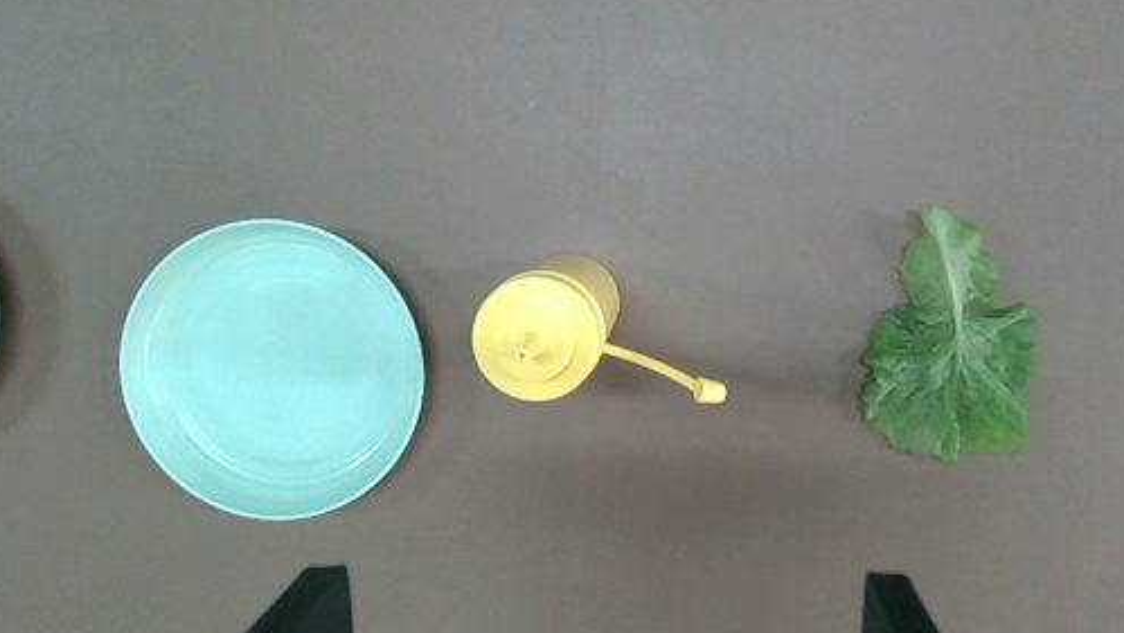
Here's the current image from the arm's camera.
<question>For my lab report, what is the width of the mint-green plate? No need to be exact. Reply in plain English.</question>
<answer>Approximately 8 inches.</answer>
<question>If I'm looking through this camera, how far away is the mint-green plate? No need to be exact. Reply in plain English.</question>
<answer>23 inches, roughly.</answer>
